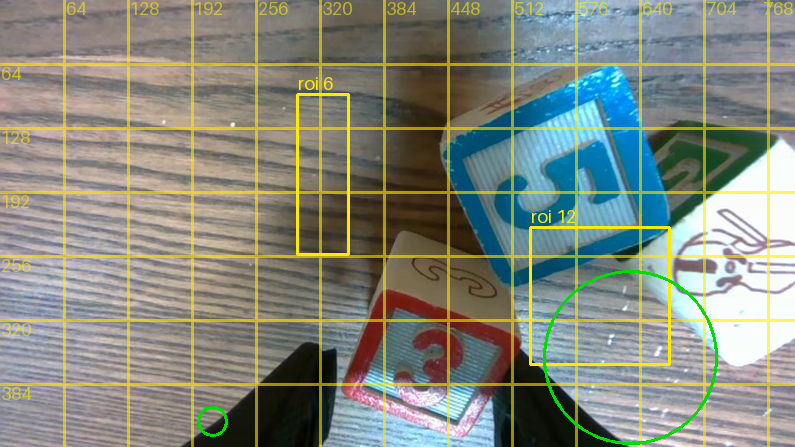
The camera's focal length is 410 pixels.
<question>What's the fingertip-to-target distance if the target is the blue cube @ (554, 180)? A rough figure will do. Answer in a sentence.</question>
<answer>That's about 6 cm.</answer>
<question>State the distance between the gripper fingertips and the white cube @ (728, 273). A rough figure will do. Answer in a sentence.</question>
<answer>I estimate 7 cm.</answer>
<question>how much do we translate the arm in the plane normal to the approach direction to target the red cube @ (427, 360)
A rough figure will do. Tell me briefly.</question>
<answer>Approximately 1 cm to the right and 1 cm up.</answer>
